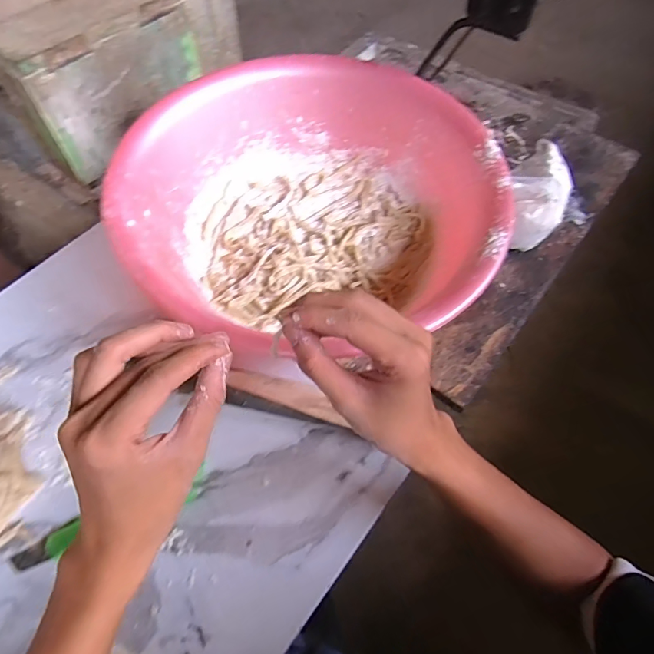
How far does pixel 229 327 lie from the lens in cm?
38.2

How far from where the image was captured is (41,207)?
35.21 inches

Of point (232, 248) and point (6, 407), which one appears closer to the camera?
point (6, 407)

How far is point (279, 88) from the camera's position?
56.1 centimetres

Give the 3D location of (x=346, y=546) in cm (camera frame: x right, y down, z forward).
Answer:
(1.7, 19.1, 38.4)

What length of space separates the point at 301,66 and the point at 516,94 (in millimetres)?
1687

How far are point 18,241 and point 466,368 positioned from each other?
44.63 inches

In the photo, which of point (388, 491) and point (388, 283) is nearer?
point (388, 491)

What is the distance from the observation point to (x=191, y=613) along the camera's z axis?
35.6 cm

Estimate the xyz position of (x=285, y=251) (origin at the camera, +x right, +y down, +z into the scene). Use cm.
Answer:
(-5.0, -9.0, 52.2)

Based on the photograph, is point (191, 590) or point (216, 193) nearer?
point (191, 590)

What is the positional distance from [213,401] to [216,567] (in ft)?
0.642

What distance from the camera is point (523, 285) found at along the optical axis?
1.780 feet

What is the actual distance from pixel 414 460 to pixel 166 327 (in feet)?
0.615

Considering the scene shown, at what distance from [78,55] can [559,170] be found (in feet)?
2.497

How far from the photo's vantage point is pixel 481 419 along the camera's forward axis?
1.346m

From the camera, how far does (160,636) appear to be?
34.8cm

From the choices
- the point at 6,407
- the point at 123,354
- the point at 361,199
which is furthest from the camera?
the point at 361,199

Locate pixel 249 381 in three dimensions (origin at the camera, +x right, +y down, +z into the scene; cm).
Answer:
(-7.5, 5.3, 42.6)

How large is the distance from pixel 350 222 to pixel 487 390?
95.6 centimetres

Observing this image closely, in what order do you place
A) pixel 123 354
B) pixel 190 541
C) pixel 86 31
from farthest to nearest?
pixel 86 31 > pixel 190 541 > pixel 123 354

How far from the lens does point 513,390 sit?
4.375 ft

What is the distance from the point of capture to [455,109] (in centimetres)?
51.6
